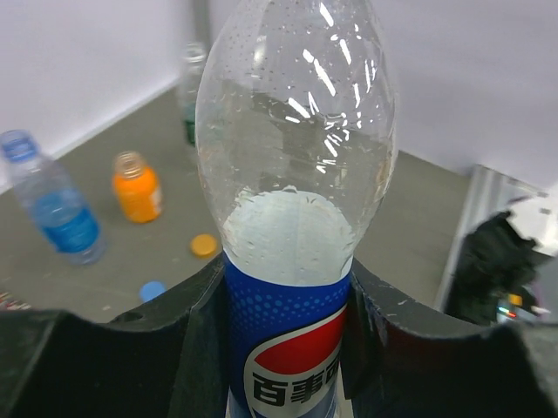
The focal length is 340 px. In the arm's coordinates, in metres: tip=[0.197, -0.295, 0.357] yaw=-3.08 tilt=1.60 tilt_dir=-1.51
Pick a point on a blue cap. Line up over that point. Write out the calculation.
Blue cap: pixel (20, 148)
Spot straight below the gripper: (262, 416)
Gap right in the image: about -0.272 m
Gap up in the image: about 0.198 m
Image right, in the arm's axes = (cos(yaw), sin(yaw)) = (cos(-3.08), sin(-3.08)) = (-0.998, -0.062)
Image up, in the arm's axes = (-sin(yaw), cos(yaw)) = (0.062, -0.998)
Move = gap right * image right + gap up * image up = -0.272 * (-0.998, -0.062) + 0.198 * (0.062, -0.998) = (0.284, -0.181) m
Target = tip + move = (0.197, -0.295) + (0.284, -0.181) = (0.481, -0.476) m
Length of the move = sqrt(0.284^2 + (-0.181)^2) = 0.337 m
Lined up already (within 0.02 m)? 0.337 >= 0.02, so no
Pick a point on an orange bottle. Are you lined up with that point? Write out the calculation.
Orange bottle: pixel (136, 187)
Spot straight below the gripper: (262, 416)
Gap right in the image: about -0.204 m
Gap up in the image: about 0.273 m
Image right, in the arm's axes = (cos(yaw), sin(yaw)) = (cos(-3.08), sin(-3.08)) = (-0.998, -0.062)
Image up, in the arm's axes = (-sin(yaw), cos(yaw)) = (0.062, -0.998)
Move = gap right * image right + gap up * image up = -0.204 * (-0.998, -0.062) + 0.273 * (0.062, -0.998) = (0.221, -0.260) m
Target = tip + move = (0.197, -0.295) + (0.221, -0.260) = (0.418, -0.555) m
Length of the move = sqrt(0.221^2 + (-0.260)^2) = 0.341 m
Lined up (within 0.02 m)? 0.341 >= 0.02, so no
